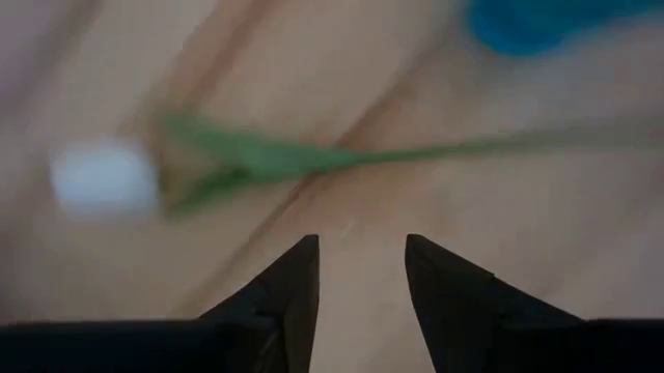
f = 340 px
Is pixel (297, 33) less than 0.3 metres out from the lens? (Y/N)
Y
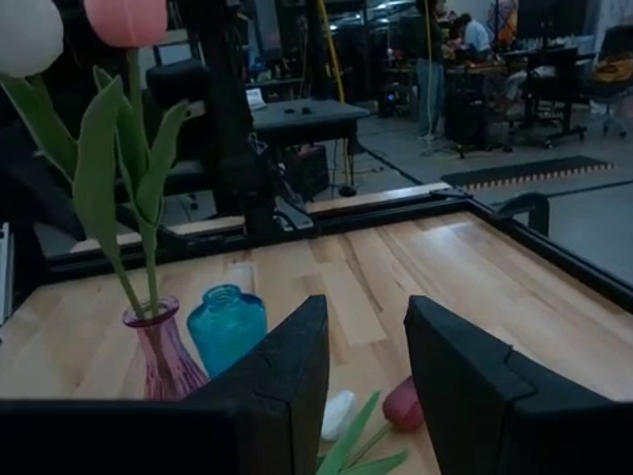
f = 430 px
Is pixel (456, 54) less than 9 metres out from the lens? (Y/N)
Y
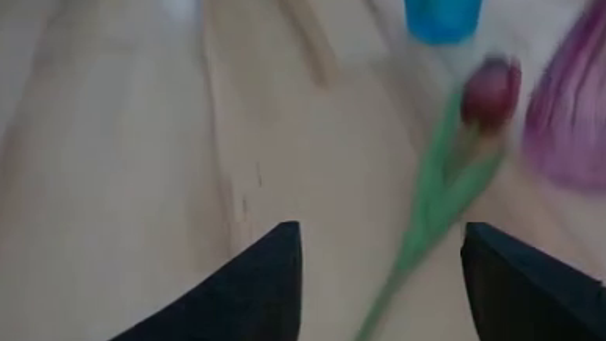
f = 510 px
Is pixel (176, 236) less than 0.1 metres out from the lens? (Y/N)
N
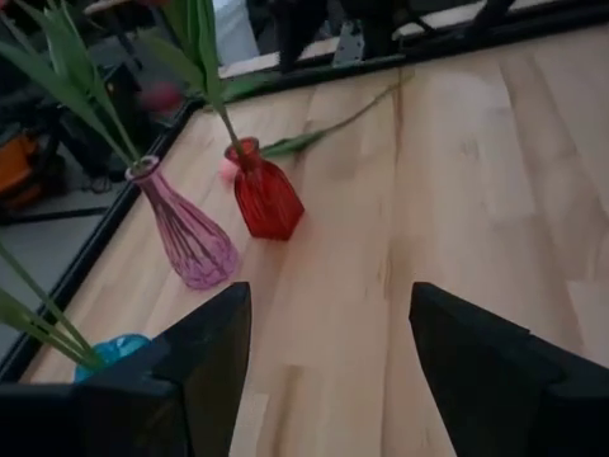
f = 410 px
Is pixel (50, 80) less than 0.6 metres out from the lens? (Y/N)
Y
